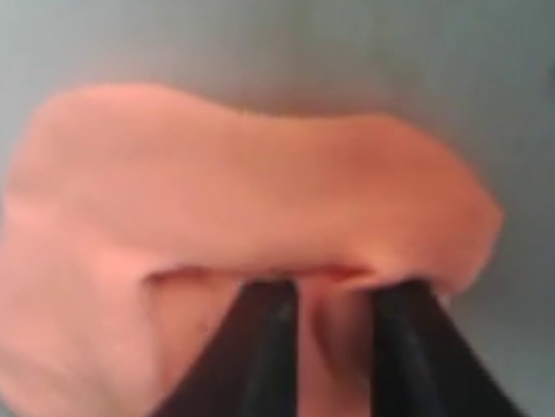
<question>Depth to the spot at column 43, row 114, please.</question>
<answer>~12.6 centimetres</answer>
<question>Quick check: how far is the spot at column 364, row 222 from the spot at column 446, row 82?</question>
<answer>~2.0 centimetres</answer>
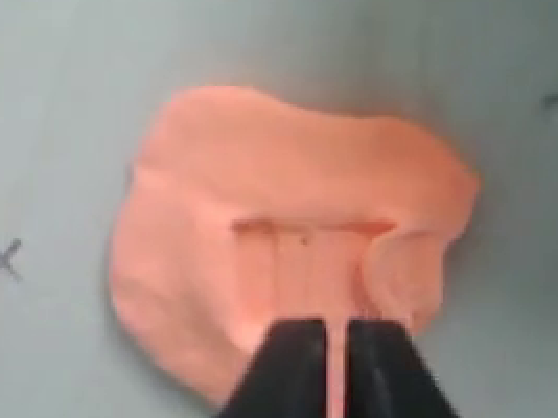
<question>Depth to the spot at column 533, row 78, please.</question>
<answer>~18.1 centimetres</answer>
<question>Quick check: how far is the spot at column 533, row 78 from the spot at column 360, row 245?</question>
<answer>~4.3 centimetres</answer>
